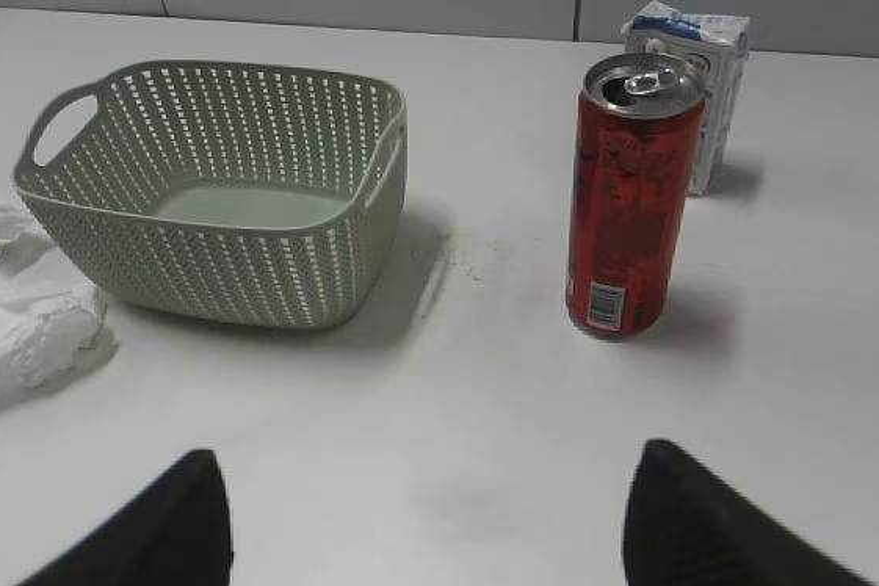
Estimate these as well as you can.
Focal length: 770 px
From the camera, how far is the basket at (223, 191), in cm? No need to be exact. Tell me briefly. From the lens, the basket at (223, 191) is about 54 centimetres away.
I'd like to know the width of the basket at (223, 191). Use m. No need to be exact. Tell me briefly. The basket at (223, 191) measures 0.21 metres across.
